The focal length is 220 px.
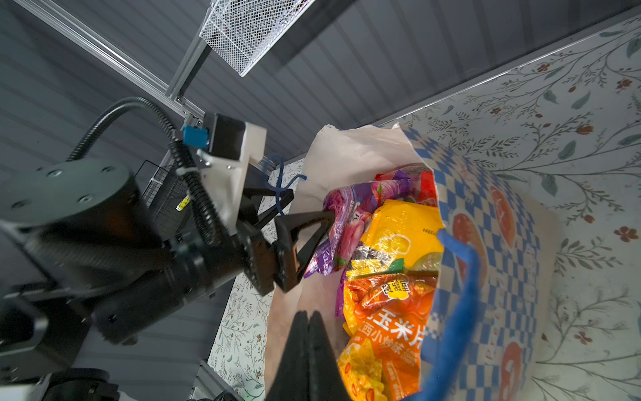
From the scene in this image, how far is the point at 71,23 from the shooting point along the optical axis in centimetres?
63.3

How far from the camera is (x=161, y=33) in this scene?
2.012ft

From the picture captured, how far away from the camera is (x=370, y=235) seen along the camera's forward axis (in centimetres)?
26.8

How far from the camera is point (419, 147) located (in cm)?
18.0

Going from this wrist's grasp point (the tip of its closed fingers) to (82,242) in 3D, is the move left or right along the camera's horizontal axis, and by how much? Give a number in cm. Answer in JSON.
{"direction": "left", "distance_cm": 12.1}

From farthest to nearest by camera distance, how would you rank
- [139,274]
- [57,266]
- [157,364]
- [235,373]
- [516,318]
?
[157,364] > [235,373] > [516,318] > [139,274] > [57,266]

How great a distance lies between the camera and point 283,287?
207 mm

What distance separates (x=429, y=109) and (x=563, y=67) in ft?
0.706

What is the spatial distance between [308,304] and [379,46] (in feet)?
1.721

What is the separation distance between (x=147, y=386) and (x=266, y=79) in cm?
91.8

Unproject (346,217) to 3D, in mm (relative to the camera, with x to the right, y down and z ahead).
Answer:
(48, 26, 289)

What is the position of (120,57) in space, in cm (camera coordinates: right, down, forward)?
(-58.6, -40.1, 69.8)

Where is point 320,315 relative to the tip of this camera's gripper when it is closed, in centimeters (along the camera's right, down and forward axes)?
(0.6, -0.6, -0.5)

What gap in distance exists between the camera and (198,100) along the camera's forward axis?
808mm

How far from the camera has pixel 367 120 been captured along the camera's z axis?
0.704 meters

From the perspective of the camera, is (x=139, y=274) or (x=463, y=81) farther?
(x=463, y=81)

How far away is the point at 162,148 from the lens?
2.532 feet

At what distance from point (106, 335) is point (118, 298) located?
0.076ft

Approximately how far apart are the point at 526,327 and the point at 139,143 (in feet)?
3.111

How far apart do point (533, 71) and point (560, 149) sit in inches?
6.68

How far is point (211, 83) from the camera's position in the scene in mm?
726

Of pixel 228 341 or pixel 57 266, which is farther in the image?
pixel 228 341

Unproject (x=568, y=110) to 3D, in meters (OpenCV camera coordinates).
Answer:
(0.406, -0.125, 0.351)

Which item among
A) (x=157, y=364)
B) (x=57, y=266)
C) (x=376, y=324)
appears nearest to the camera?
(x=57, y=266)

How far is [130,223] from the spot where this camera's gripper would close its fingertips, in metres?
0.121

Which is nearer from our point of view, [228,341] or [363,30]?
[363,30]

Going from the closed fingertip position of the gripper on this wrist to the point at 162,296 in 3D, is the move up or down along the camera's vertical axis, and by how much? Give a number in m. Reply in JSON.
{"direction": "down", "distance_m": 0.022}
